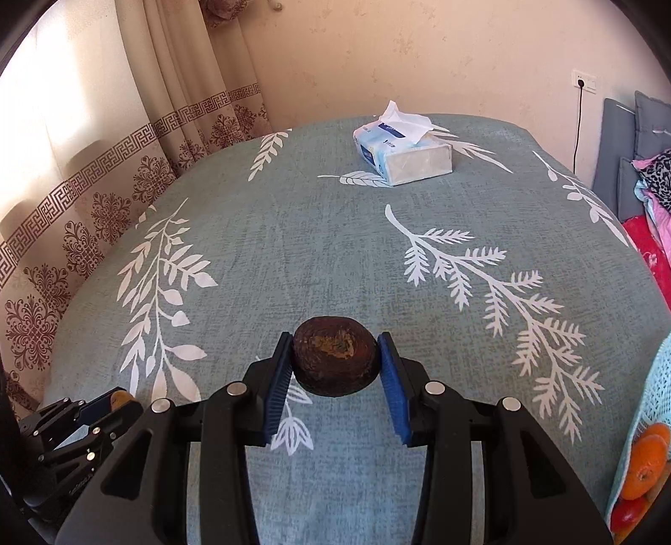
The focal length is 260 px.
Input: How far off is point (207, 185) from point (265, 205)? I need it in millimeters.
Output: Somewhere around 199 millimeters.
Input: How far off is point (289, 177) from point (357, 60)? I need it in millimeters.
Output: Somewhere around 834 millimeters.
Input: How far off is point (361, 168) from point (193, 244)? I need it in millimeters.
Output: Somewhere around 252 millimeters.
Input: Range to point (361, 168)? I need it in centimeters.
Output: Roughly 34.6 centimeters.
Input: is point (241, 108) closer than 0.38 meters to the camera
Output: No
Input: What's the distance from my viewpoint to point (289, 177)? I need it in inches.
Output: About 14.5 inches from the camera.
